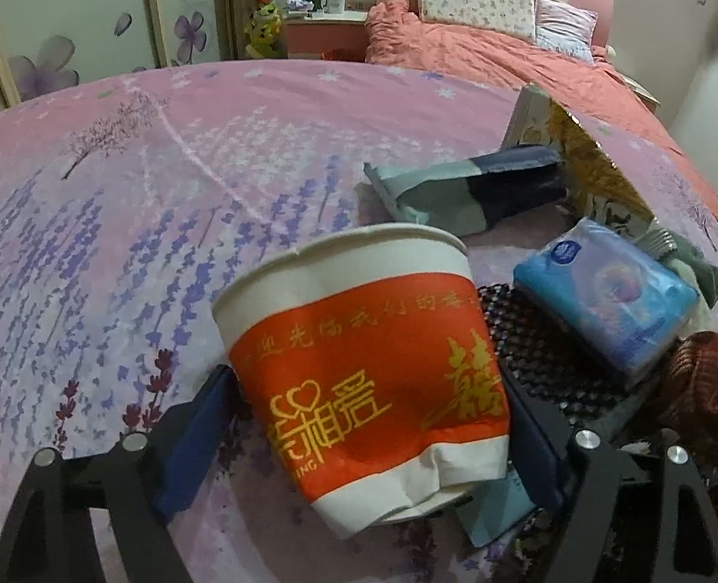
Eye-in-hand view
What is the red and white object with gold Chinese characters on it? It is a paper cup.
Less than 0.2 meters between the lens and the spot at 639,238? Write 1 for yes and 0 for no. 1
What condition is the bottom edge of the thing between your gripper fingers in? Crumpled and dented
How far is the spot at 558,364 away from the tipped paper cup at 365,364? Around 0.088 meters.
Which is at less depth: the spot at 349,209 or the tipped paper cup at 365,364? Should be the tipped paper cup at 365,364.
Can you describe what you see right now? My gripper is around a red and white paper cup over a pink and purple floral cloth, with wrappers and a blue plastic-wrapped packet to the right and a bed with coral bedding in the background.
